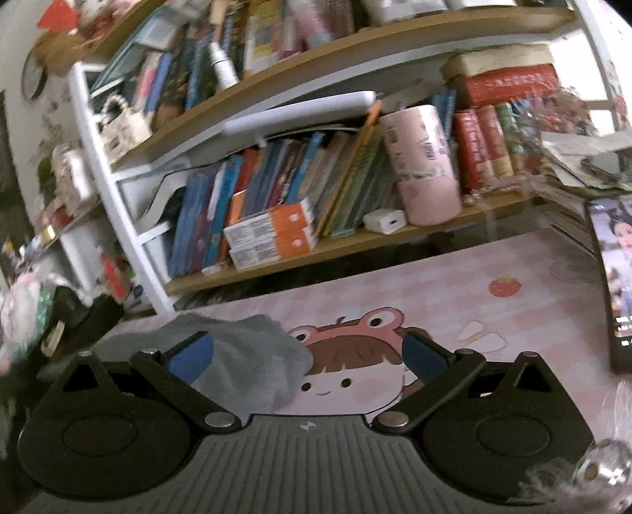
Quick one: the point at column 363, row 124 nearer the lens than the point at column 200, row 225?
yes
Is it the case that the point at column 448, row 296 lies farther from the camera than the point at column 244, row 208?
no
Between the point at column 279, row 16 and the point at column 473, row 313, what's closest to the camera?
the point at column 473, row 313
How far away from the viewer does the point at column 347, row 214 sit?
48.3 centimetres
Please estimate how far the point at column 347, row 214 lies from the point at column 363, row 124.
15.1 centimetres
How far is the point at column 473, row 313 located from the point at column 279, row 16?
52.4 centimetres
